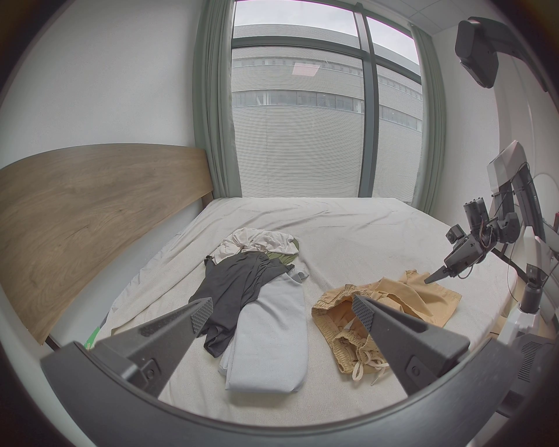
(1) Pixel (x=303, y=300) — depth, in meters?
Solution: 0.387 meters
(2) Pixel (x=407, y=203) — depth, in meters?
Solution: 1.562 meters
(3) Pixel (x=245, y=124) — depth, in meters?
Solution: 1.241 meters
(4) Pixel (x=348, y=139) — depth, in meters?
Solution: 1.364 meters
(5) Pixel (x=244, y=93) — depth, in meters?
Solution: 1.125 meters
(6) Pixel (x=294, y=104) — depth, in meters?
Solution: 1.198 meters
